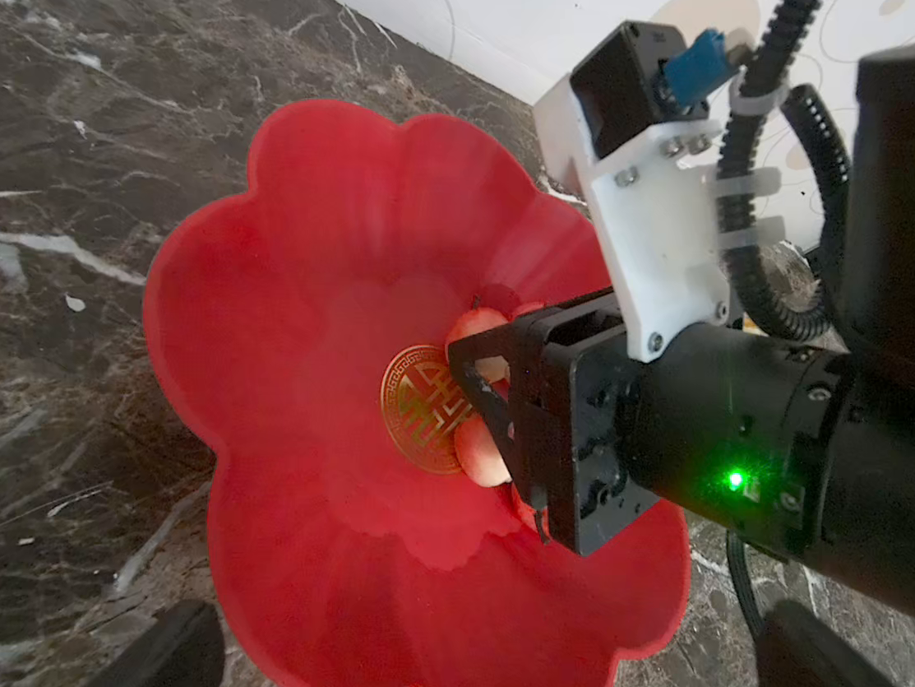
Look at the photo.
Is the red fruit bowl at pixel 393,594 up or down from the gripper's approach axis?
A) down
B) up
A
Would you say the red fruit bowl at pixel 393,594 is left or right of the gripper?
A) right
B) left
B
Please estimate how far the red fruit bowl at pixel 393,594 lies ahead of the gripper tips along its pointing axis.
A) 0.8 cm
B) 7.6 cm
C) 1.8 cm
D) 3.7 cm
B
